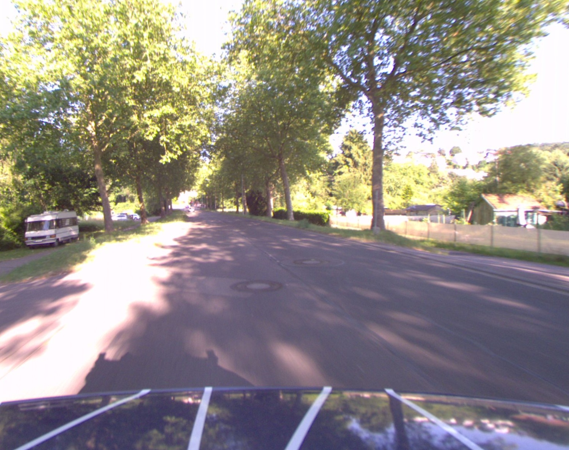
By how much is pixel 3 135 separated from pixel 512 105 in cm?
2653

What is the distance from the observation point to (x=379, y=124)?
55.1 feet

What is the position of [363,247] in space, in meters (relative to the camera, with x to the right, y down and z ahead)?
(2.57, 0.77, 13.48)

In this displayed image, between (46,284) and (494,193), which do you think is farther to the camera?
(494,193)

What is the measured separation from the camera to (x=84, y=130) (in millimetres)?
20568

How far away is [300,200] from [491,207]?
29.5 metres

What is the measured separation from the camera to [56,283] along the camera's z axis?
8.18 metres

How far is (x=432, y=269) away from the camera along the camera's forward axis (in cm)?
923

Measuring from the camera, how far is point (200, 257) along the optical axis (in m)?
11.4

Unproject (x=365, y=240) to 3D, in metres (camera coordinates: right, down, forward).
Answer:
(2.84, 0.58, 14.46)

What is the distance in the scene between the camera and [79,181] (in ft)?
104

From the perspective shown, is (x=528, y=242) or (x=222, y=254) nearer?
(x=222, y=254)

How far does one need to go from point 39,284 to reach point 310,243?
9.73 meters

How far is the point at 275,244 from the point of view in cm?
1440

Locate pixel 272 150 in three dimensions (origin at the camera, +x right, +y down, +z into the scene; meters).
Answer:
(-1.31, -6.32, 30.07)

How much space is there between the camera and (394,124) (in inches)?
800

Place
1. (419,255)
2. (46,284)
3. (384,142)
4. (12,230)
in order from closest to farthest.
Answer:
1. (46,284)
2. (419,255)
3. (384,142)
4. (12,230)

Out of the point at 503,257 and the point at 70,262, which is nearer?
the point at 70,262

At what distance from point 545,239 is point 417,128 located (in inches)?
329

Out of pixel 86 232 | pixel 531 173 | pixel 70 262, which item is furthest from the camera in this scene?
pixel 86 232

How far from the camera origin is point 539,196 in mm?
36203

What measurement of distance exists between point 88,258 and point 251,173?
1613 inches

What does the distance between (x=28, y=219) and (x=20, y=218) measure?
1558mm
